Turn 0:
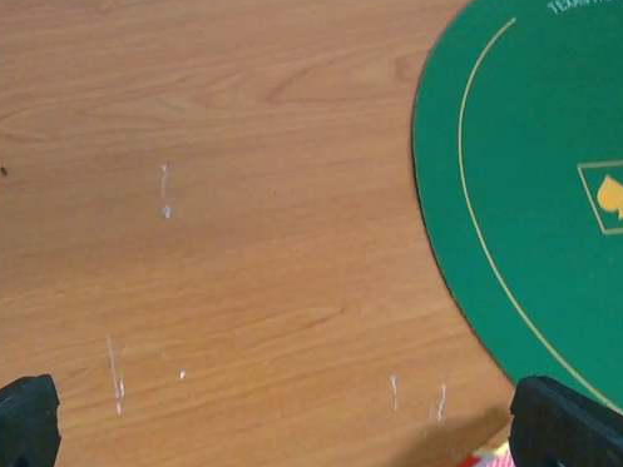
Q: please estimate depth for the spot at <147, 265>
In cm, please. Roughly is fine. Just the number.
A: 31
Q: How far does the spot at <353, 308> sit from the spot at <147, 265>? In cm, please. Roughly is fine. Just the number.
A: 13
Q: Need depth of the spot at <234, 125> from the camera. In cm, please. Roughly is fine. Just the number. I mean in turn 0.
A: 35
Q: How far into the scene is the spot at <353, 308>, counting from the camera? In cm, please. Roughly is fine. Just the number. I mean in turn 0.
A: 32
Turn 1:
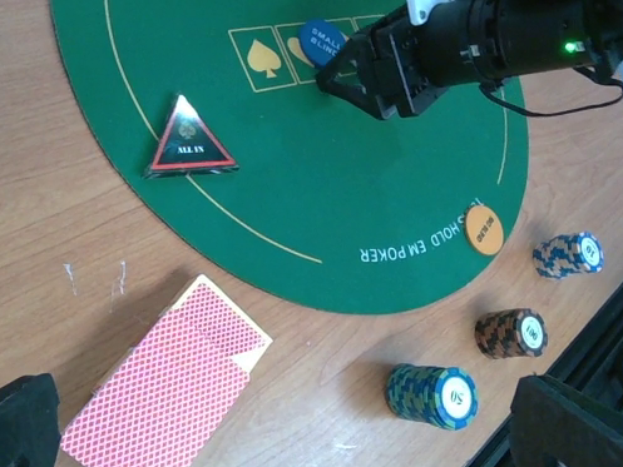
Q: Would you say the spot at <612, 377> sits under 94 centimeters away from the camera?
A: Yes
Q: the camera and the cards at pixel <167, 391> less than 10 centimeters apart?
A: No
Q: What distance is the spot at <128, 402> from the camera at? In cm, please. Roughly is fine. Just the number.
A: 25
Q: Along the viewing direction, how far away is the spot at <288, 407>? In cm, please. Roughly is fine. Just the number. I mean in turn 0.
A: 29
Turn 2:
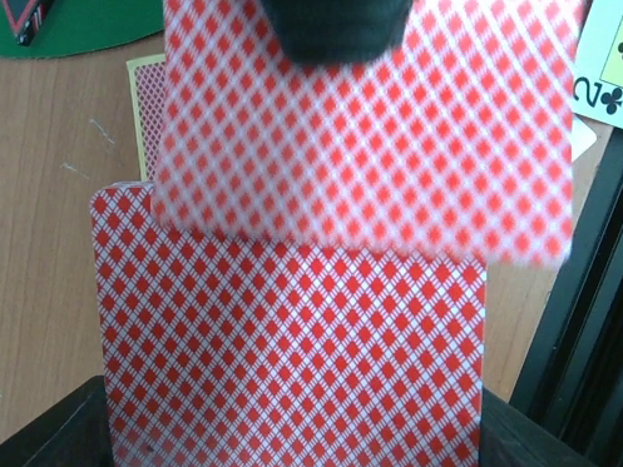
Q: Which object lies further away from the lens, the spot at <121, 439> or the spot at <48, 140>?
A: spot at <48, 140>
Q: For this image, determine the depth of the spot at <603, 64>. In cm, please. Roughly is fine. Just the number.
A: 22
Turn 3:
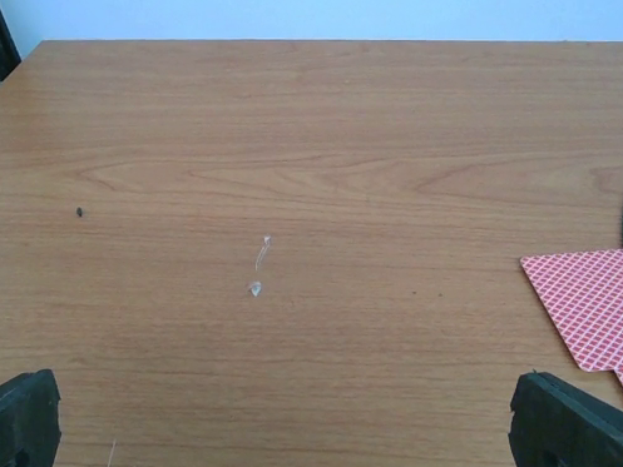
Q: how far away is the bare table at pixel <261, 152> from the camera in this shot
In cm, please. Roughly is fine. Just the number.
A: 31
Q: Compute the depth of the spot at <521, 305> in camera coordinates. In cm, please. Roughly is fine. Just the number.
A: 23
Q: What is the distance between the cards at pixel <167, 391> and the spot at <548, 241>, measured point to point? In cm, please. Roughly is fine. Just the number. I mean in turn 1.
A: 43
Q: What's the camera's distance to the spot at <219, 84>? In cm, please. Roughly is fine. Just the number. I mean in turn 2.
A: 7
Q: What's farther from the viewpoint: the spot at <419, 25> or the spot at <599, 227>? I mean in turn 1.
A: spot at <599, 227>
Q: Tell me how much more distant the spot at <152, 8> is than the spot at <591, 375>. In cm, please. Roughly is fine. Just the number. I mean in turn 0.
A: 6
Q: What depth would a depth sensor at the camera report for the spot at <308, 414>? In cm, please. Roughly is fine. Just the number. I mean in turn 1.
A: 34
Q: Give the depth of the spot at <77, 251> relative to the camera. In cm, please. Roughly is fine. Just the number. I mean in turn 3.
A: 25
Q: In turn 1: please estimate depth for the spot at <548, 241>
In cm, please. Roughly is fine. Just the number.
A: 53
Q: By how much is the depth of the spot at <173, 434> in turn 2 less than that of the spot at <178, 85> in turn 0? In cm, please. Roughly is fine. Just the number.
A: 29
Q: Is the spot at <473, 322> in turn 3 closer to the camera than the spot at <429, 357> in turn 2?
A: No
